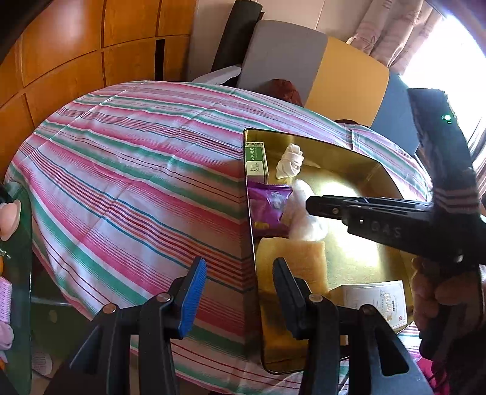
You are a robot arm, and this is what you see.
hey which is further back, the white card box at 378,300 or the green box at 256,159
That would be the green box.

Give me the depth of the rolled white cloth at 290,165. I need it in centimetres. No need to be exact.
Its depth is about 23 centimetres.

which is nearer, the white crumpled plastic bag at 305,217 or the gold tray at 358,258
The white crumpled plastic bag, by the look of it.

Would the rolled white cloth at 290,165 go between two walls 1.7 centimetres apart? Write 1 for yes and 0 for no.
0

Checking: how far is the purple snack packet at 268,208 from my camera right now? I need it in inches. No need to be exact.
Somewhere near 7 inches.

